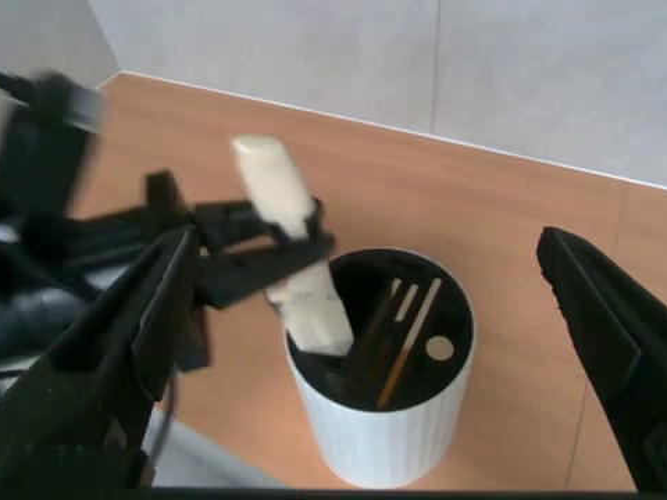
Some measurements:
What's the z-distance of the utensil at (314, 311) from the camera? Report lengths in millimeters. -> 332 millimeters, roughly.
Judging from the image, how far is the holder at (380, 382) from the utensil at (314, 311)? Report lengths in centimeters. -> ~7.1 centimeters
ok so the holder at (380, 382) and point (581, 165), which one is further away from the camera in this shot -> Point (581, 165) sits farther back.
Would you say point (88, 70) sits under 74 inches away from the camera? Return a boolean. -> True
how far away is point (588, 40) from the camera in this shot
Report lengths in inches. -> Close to 22.8 inches.
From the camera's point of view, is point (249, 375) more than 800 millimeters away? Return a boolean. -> False
